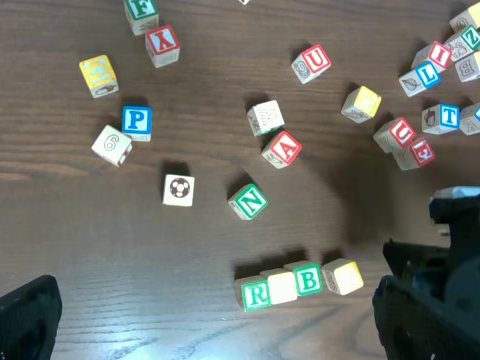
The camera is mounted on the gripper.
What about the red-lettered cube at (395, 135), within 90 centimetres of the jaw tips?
Yes
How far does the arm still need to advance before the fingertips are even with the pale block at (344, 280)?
20.4 centimetres
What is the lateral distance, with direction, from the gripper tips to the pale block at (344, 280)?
Right by 14.5 centimetres
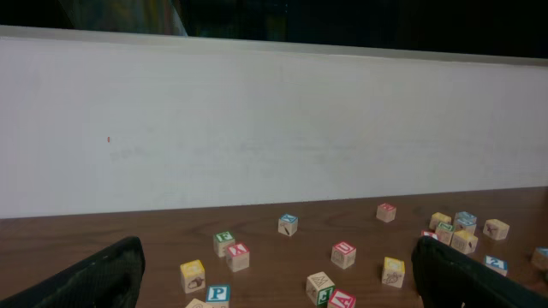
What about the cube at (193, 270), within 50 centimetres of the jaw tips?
Yes
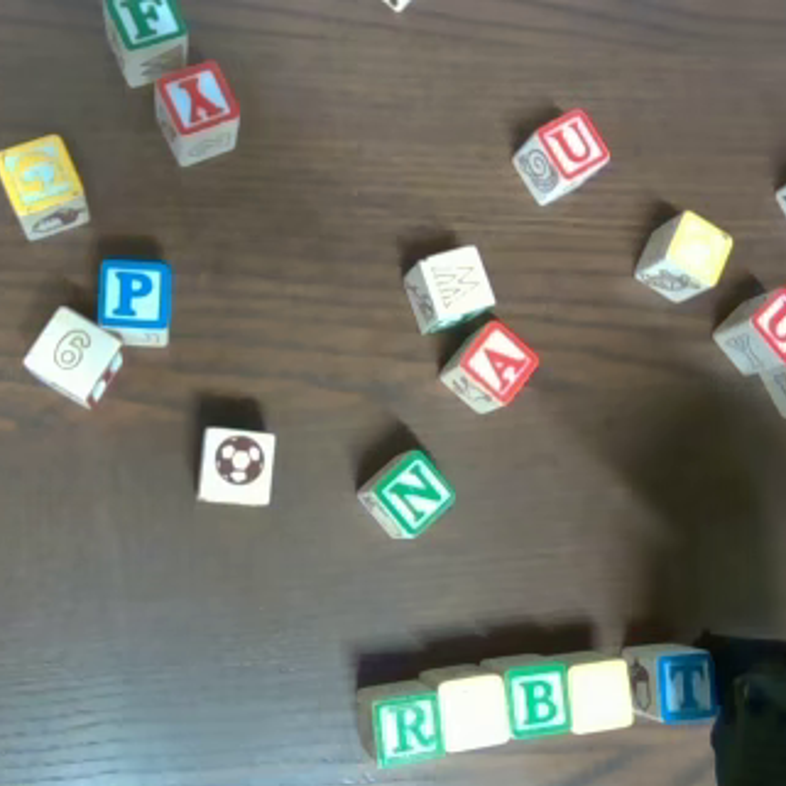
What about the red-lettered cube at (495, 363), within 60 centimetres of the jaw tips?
Yes
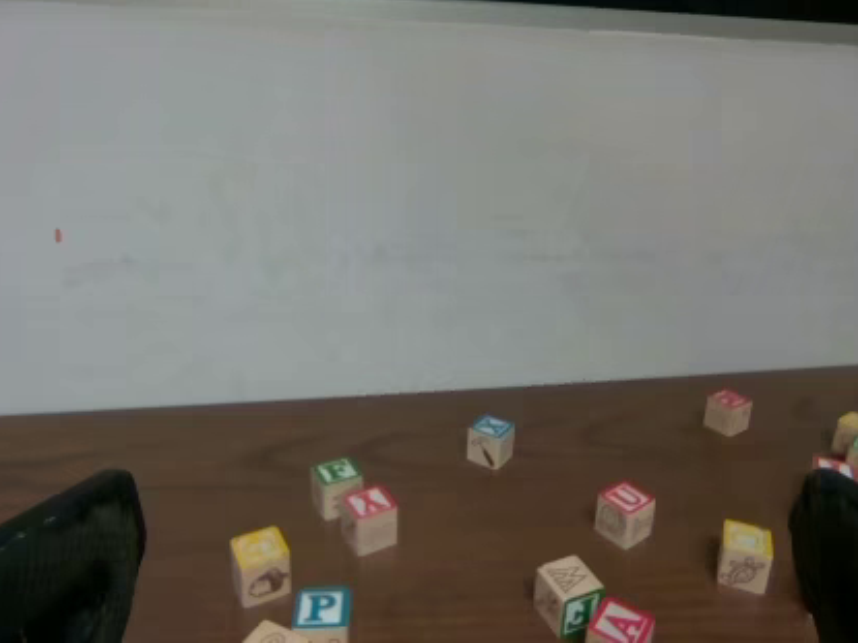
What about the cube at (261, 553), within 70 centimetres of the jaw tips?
Yes
